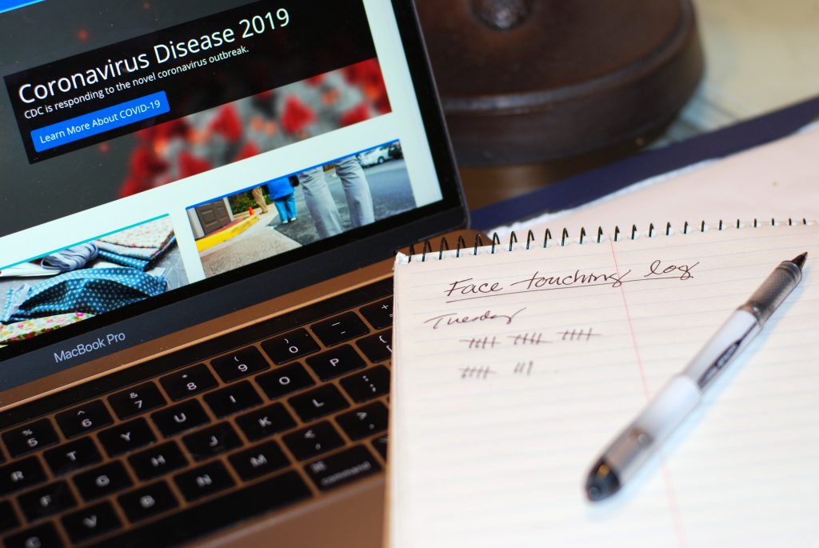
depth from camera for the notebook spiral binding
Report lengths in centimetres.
Around 39.7 cm.
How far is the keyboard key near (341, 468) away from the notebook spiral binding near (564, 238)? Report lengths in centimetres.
Around 10.2 cm.
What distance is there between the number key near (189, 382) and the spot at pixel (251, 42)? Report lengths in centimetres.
Around 11.5 cm.
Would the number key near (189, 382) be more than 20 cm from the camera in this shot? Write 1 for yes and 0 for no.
1
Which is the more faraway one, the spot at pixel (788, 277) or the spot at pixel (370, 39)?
The spot at pixel (370, 39).
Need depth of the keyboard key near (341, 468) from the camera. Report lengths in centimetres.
Around 36.7 cm.
